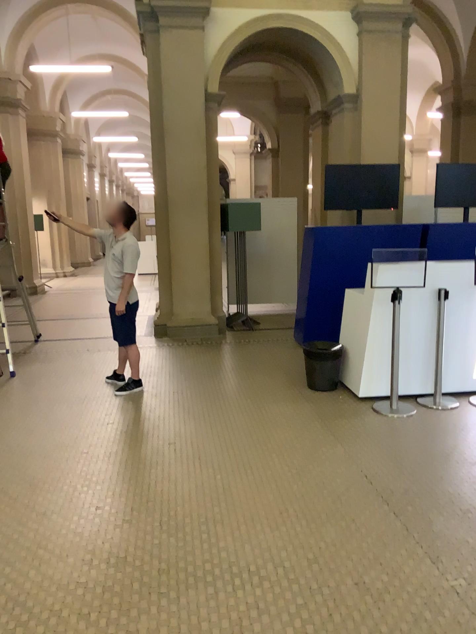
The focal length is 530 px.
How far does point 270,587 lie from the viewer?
2217 mm

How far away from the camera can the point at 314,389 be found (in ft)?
15.4

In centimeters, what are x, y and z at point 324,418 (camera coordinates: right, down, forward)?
(67, 80, 409)

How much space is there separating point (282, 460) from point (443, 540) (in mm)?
1121

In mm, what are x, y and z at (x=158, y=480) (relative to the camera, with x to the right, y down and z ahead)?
(-481, 990, 3154)

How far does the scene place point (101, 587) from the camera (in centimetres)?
224

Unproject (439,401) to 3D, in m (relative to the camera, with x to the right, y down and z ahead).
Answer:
(1.67, 0.72, 4.40)

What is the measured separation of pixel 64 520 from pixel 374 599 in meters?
1.58

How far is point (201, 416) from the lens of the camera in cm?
417

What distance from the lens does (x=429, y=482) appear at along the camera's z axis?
10.0 feet

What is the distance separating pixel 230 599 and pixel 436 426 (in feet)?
7.72

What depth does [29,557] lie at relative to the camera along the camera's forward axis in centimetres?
244

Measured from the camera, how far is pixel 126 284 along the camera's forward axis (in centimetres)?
468

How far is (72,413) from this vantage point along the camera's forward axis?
429cm

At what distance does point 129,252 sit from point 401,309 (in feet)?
7.67

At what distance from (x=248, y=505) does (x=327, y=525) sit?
445 mm

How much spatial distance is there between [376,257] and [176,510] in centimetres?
247

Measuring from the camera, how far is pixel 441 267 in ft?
14.2
